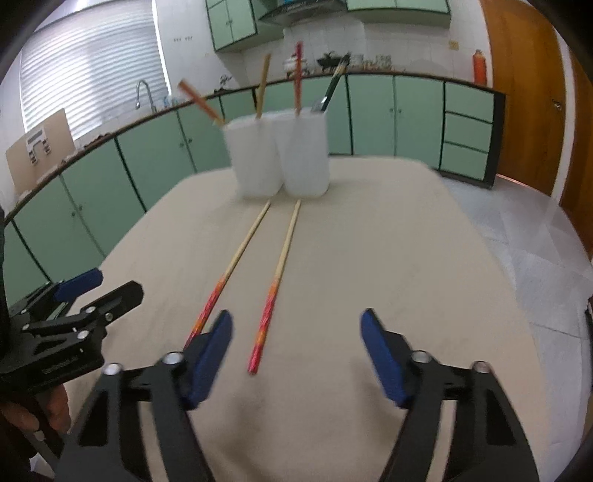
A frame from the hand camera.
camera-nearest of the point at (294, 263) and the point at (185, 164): The point at (294, 263).
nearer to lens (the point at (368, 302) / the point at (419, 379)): The point at (419, 379).
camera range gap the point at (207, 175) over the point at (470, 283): 32.9 cm.
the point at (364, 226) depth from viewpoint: 25.6 cm.
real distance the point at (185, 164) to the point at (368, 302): 172.0 cm.
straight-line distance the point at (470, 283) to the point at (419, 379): 16.3 cm.
